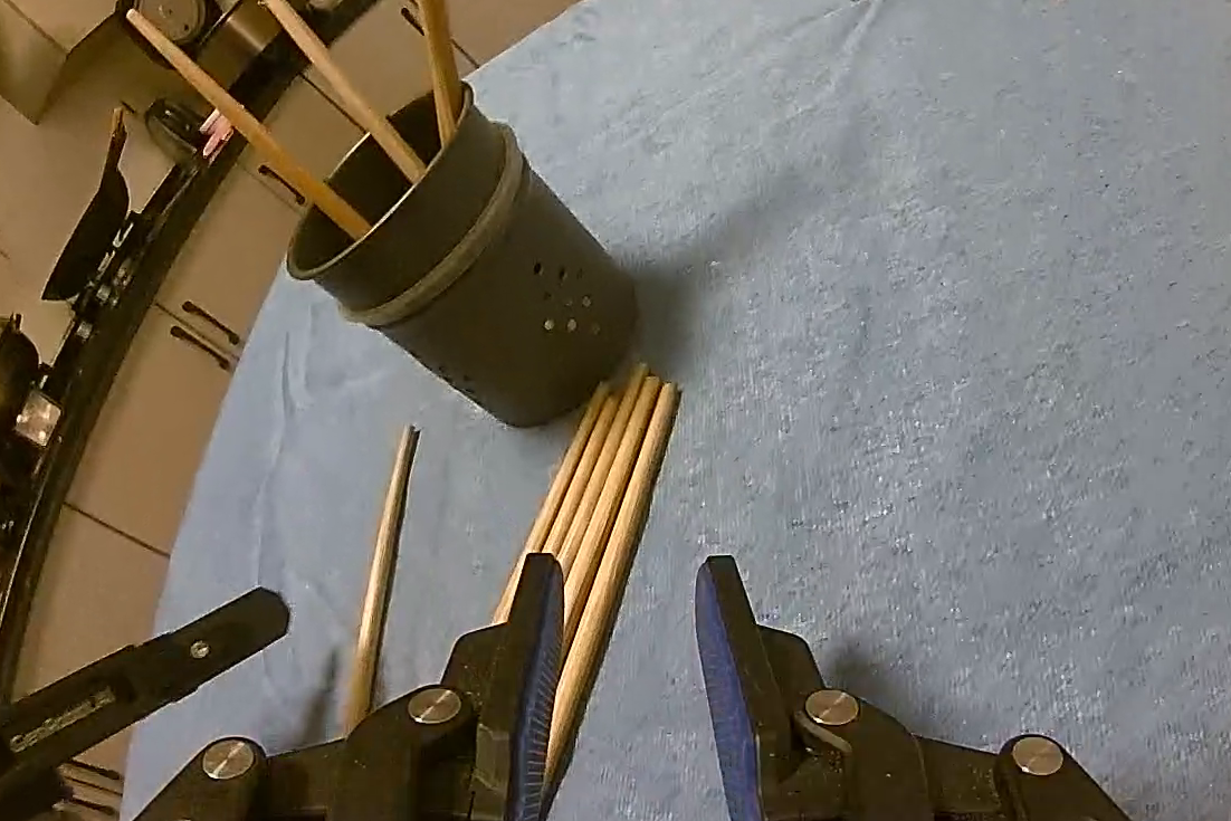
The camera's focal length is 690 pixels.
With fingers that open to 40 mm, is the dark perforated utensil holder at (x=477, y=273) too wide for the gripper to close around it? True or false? True.
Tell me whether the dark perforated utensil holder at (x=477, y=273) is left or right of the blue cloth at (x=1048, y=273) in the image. Left.
